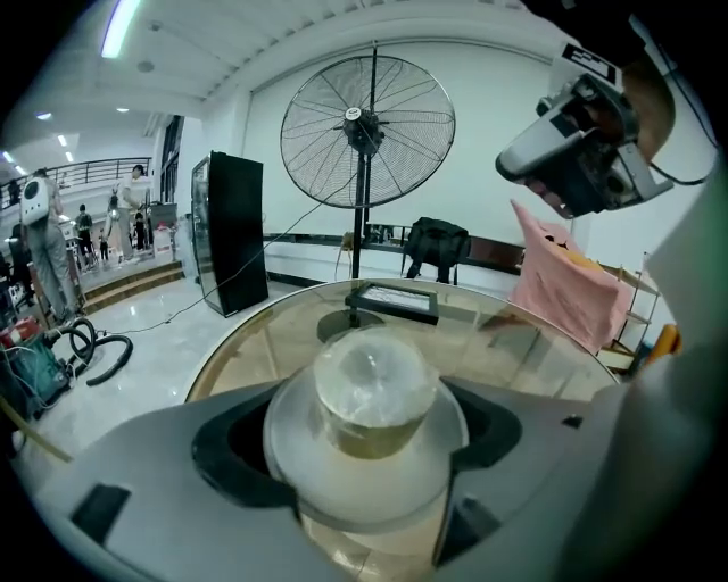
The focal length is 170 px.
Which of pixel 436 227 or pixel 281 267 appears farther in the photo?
pixel 281 267

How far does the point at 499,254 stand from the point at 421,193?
830mm

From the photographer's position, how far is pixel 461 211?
1.165 m

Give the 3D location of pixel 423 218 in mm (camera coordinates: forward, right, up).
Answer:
(1185, 440, 555)

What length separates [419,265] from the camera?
1.201 meters

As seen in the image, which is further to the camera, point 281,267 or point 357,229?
point 281,267

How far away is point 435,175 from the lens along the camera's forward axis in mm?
1142

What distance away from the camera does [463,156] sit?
1.005 meters

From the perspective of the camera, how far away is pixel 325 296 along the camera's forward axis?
0.360 meters

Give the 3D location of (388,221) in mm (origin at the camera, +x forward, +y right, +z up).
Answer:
(1403, 203, 619)

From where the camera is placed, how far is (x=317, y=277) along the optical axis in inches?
61.81

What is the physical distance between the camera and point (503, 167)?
0.099 meters

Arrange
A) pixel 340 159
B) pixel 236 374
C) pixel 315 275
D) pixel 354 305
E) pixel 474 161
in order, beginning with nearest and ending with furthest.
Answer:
pixel 236 374
pixel 354 305
pixel 340 159
pixel 474 161
pixel 315 275

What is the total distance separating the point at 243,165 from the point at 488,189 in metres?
1.752

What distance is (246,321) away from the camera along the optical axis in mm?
222

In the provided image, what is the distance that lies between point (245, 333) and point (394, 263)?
1.206 m

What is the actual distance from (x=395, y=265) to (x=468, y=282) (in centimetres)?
56.5

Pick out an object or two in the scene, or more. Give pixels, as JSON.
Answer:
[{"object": "fan", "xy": [367, 132]}, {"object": "container", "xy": [369, 399]}]
